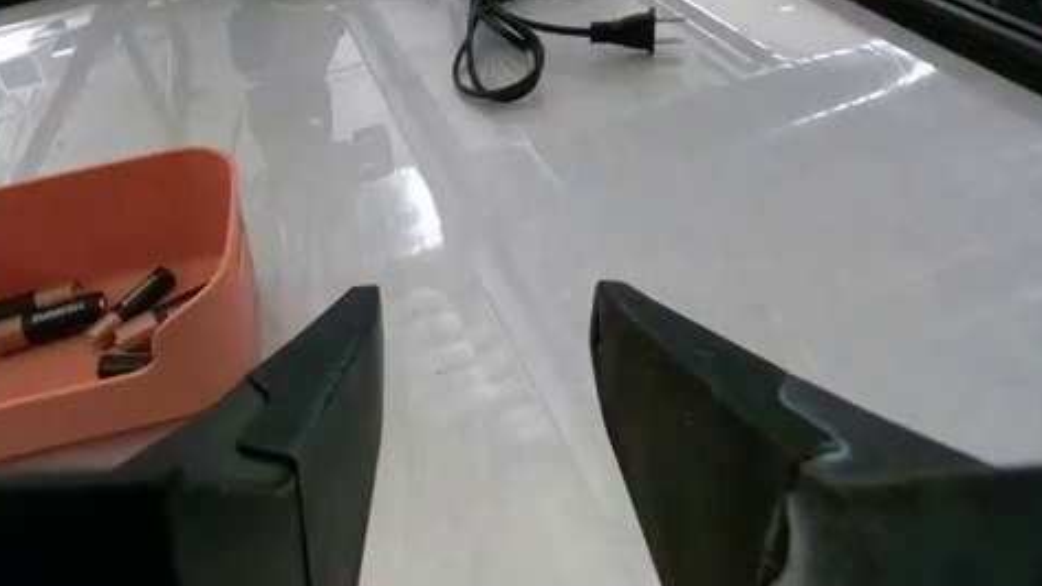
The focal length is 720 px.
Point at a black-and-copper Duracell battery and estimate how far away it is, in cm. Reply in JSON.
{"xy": [144, 296], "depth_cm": 29.6}
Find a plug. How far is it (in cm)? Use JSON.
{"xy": [628, 31], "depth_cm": 40.5}
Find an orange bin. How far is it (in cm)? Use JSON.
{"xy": [104, 221], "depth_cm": 30.4}
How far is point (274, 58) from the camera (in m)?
0.486
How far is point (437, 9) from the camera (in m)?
0.506
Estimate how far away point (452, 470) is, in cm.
23.2
